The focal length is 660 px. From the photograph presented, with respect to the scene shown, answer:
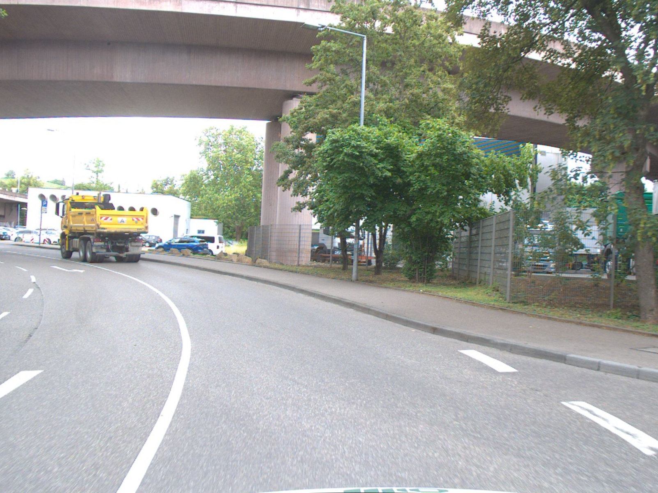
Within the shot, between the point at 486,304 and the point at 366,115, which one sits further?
the point at 366,115

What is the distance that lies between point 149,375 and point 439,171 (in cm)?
1419

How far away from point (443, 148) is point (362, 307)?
7050 mm

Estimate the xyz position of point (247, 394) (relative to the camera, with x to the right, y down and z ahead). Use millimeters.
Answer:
(-825, 1437, 6826)

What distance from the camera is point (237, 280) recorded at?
961 inches

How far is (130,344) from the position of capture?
1003 cm

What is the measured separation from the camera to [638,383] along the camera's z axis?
719cm

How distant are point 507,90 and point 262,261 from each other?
63.2 feet

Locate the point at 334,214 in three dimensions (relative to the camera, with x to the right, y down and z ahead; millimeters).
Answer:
(193, -1124, 24659)

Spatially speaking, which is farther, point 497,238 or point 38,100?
point 38,100

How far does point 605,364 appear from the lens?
789 cm

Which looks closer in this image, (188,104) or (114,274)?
(114,274)

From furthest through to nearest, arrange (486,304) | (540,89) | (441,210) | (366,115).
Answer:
(366,115), (441,210), (540,89), (486,304)

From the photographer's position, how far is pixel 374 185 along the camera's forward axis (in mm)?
21686

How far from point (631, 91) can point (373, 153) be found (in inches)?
370

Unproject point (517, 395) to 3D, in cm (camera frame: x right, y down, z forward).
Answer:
(189, 143, 660)

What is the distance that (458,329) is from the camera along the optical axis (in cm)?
1064

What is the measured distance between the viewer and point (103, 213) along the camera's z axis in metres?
32.4

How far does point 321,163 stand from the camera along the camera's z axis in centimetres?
2303

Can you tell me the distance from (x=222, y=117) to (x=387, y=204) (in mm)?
22752

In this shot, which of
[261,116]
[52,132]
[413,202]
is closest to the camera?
[413,202]

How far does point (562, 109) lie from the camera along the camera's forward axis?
18085 mm

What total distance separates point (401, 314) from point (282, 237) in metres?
24.5
